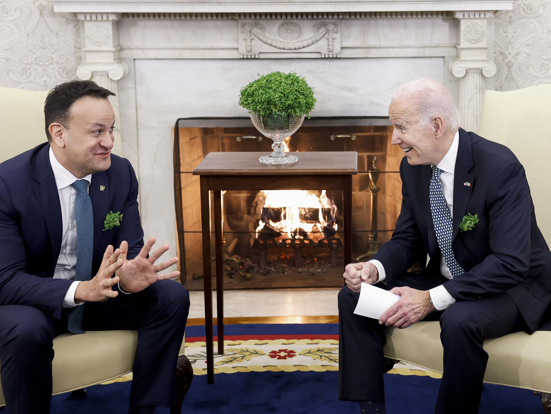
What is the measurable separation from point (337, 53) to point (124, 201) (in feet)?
6.00

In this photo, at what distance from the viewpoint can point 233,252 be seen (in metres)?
3.75

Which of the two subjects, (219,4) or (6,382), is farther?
(219,4)

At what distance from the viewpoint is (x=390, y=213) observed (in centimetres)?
368

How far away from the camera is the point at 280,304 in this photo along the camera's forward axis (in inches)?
134

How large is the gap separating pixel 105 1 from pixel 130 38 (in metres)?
0.27

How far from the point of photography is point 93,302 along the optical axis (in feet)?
6.24

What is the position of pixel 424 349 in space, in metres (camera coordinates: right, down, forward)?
(0.46, 0.44, 1.81)

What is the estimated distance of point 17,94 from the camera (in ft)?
7.50

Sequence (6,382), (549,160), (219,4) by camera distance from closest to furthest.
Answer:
(6,382) < (549,160) < (219,4)

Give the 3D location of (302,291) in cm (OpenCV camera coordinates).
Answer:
(16, 52, 362)

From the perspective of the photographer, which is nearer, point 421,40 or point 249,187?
point 249,187

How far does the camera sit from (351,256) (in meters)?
3.34

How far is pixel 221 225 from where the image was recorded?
2.68m

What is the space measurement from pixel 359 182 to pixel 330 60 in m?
0.76

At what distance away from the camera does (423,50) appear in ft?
11.2

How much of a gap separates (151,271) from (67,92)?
0.64 meters

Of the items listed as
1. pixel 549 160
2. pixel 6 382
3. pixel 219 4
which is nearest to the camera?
pixel 6 382

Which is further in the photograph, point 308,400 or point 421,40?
point 421,40

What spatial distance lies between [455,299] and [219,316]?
1.20m

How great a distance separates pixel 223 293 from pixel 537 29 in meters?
2.35

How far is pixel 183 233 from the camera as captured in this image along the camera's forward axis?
3651 mm

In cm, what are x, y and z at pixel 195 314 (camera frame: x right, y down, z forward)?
(-44, 59, 326)
